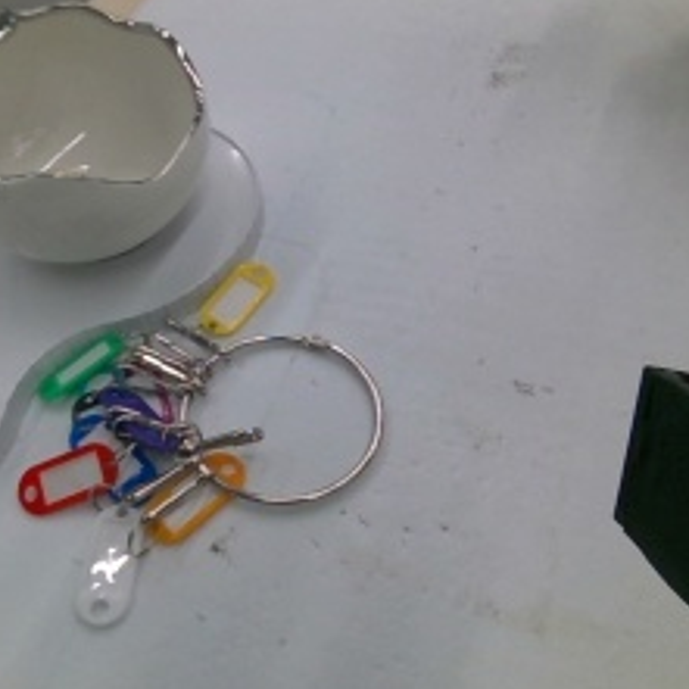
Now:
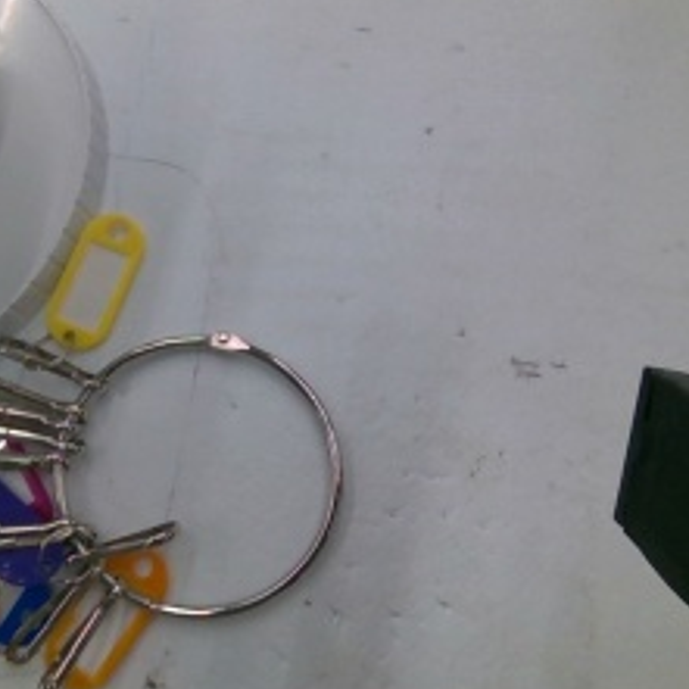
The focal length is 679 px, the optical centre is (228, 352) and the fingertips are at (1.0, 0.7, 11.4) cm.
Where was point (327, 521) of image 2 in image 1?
[367, 459]
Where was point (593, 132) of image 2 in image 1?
[586, 262]
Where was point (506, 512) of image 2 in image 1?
[499, 475]
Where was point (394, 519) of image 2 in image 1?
[416, 467]
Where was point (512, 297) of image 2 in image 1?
[519, 345]
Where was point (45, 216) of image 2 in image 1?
[216, 252]
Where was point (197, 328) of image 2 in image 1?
[299, 333]
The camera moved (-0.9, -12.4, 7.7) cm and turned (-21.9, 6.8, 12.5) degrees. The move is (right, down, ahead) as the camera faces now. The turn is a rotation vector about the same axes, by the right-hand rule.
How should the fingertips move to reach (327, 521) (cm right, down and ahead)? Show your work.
Match in image 1: (367, 459)
Lens distortion: small
Corrected for the turn = (367, 459) rotated by (21.9, -6.8, -12.5) degrees = (277, 174)
Shift in y = 174 - 521 = -347 px
Pixels from centre = 174 - 352 = -178 px
Depth = (focal length * move down - pixels from centre * move ahead) / shift = (679 * (-12.4) - (-178) * 7.7) / (-347) = (-8419.6 - (-1370.6)) / (-347) = -7049 / (-347) = 20.3 cm
Right of the camera = (x - centre x) * depth / focal length = (327 - 228) * 20.3 / 679 = 3.0 cm
Down from the camera = (y - centre y) * depth / focal length = (521 - 352) * 20.3 / 679 = 5.1 cm
From the fingertips = (right, down, depth) - fingertips = (3.0, 5.1, 20.3) - (1.0, 0.7, 11.4) = (2.0, 4.4, 8.9) cm
Between the fingers? no
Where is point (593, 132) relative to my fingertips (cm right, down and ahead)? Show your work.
Match in image 1: (586, 262)
Lens distortion: small
Corrected for the turn = (586, 262) rotated by (21.9, -6.8, -12.5) degrees = (475, -95)
Shift in y = -95 - 132 = -227 px
Pixels from centre = -95 - 352 = -447 px
Depth = (focal length * move down - pixels from centre * move ahead) / shift = (679 * (-12.4) - (-447) * 7.7) / (-227) = (-8419.6 - (-3441.9)) / (-227) = -4977.7 / (-227) = 21.9 cm
Right of the camera ≈ 11.9 cm
Down from the camera ≈ -7.2 cm
From the fingertips = (right, down, depth) - fingertips = (11.9, -7.2, 21.9) - (1.0, 0.7, 11.4) = (10.9, -7.9, 10.5) cm
Between the fingers? no
